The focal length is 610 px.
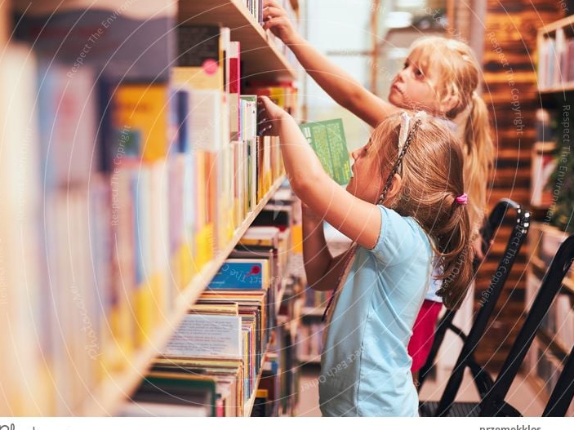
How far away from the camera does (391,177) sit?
1.34 m

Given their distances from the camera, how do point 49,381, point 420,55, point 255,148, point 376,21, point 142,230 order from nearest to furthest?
point 49,381 → point 142,230 → point 255,148 → point 420,55 → point 376,21

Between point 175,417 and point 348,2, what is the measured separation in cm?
166

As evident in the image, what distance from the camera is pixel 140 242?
2.73 ft

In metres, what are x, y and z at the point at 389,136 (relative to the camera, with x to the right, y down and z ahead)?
(0.23, -0.17, 1.36)

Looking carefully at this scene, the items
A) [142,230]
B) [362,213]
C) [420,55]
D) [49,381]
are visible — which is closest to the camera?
[49,381]

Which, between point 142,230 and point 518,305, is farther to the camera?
point 518,305

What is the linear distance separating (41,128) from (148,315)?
0.90ft

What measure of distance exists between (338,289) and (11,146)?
885mm

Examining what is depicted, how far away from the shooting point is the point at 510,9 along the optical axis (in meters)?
3.29

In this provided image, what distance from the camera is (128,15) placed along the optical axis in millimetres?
960

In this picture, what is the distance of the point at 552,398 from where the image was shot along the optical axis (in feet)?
4.16

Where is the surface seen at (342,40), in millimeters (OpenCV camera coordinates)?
(181, -569, 1985)

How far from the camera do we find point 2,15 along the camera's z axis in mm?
750

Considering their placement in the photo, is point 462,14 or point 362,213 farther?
point 462,14

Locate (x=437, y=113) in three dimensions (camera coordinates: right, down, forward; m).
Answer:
(0.41, -0.28, 1.67)

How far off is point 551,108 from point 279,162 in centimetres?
222

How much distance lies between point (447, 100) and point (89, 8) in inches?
42.3

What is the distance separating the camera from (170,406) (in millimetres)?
1185

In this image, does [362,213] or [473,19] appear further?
[473,19]

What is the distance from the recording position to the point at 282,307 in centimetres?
217

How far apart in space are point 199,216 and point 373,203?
0.49m

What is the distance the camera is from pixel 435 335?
5.93ft
